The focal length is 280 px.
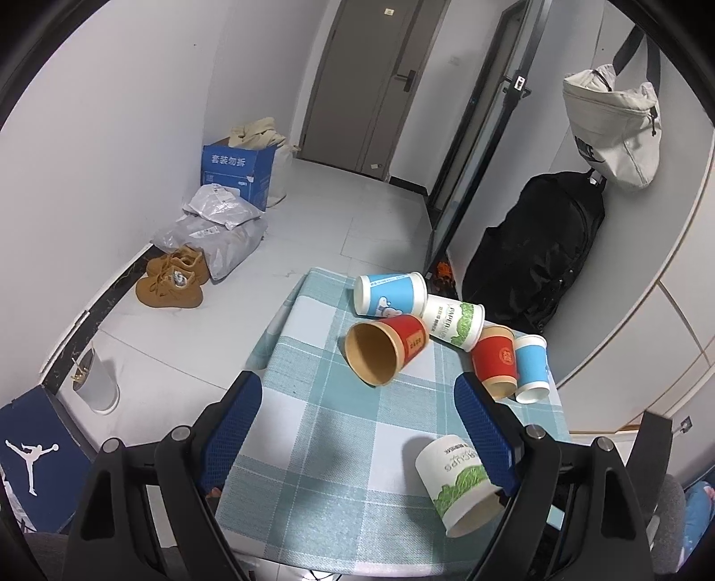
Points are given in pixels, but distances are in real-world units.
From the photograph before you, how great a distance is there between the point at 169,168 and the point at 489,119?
1.393m

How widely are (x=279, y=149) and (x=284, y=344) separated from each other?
4.235 ft

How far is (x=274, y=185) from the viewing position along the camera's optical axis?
1.388 metres

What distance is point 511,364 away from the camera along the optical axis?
0.316m

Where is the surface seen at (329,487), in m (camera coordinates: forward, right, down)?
(0.210, -0.025, 0.166)

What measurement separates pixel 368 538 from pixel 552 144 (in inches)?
43.45

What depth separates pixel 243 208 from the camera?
1.066m

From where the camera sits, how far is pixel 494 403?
8.9 cm

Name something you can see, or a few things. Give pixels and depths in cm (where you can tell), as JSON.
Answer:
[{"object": "blue-and-white checked tablecloth", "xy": [321, 429], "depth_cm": 25.3}, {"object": "red cup", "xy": [384, 348]}, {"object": "blue-and-white cup", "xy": [393, 292], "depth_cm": 36.1}, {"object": "black backpack", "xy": [536, 250], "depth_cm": 50.0}]

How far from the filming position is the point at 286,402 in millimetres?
262

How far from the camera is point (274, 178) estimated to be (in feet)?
4.432

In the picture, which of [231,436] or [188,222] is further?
[188,222]

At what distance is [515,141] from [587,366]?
971 millimetres

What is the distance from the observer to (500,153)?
101.2 centimetres

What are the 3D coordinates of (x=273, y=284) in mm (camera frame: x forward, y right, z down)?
(1041, -327, -80)

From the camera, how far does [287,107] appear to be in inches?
70.43

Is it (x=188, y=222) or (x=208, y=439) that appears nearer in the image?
(x=208, y=439)

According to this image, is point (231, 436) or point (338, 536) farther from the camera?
point (338, 536)
